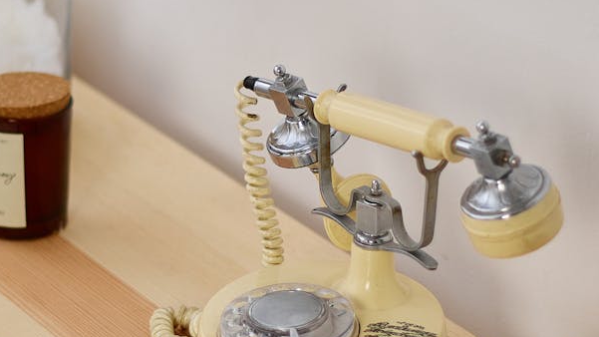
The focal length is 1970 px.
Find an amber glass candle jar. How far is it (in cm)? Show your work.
Position in the image: (20, 153)
Endpoints: (19, 237), (22, 72)
Apparent span = √((22 − 19)² + (237 − 72)²) = 165 px
Physical span ≈ 12.2 cm
Depth = focal length × physical span ÷ apparent span = 1970 × 12.2 ÷ 165 = 145.7 cm
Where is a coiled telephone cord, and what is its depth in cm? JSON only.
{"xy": [259, 193], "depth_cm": 136.6}
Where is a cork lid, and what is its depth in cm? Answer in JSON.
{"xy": [22, 95], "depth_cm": 146.0}
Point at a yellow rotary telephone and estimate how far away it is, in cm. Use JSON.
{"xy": [361, 304], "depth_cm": 131.5}
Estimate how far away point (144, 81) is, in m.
1.75
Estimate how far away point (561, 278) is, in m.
1.37
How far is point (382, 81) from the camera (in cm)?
147.4
